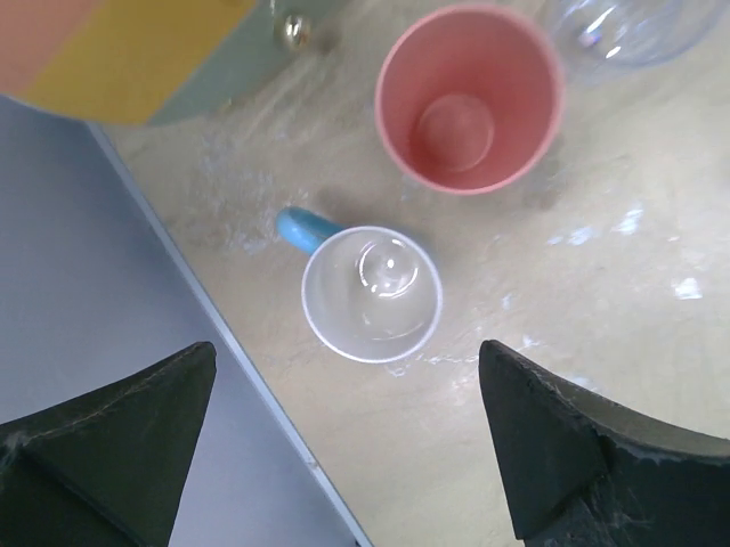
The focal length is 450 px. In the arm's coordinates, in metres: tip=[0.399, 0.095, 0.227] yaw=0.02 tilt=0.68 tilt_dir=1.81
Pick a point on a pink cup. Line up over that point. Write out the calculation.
Pink cup: at (470, 88)
Where the gripper would land: (404, 263)
Error right in the image: about 0.046 m
Error up in the image: about 0.128 m
Image right, in the arm's axes = (cos(yaw), sin(yaw)) = (cos(0.02), sin(0.02)) = (1.000, 0.020)
Image up, in the arm's axes = (-sin(yaw), cos(yaw)) = (-0.020, 1.000)
Move = error right * image right + error up * image up = 0.046 * (1.000, 0.020) + 0.128 * (-0.020, 1.000) = (0.043, 0.129) m
New position = tip + move = (0.399, 0.095) + (0.043, 0.129) = (0.442, 0.224) m
Distance to move = sqrt(0.043^2 + 0.129^2) = 0.136 m
Lined up already (within 0.02 m)? 0.136 >= 0.02, so no
